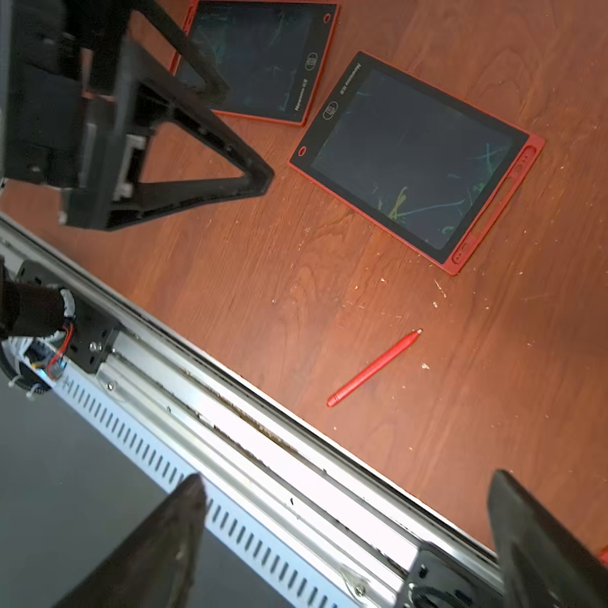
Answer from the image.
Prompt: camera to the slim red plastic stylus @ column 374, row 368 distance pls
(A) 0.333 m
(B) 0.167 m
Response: (A) 0.333 m

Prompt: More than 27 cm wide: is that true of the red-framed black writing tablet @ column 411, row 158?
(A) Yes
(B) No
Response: (B) No

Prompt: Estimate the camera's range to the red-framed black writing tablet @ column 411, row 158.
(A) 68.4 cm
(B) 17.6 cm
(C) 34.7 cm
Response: (C) 34.7 cm

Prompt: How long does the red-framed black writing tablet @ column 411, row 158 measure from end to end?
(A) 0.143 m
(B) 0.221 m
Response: (B) 0.221 m

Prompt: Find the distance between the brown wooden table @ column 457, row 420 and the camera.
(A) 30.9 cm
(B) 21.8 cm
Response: (A) 30.9 cm

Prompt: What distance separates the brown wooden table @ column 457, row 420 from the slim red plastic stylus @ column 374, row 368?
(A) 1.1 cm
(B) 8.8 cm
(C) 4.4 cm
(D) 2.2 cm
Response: (B) 8.8 cm

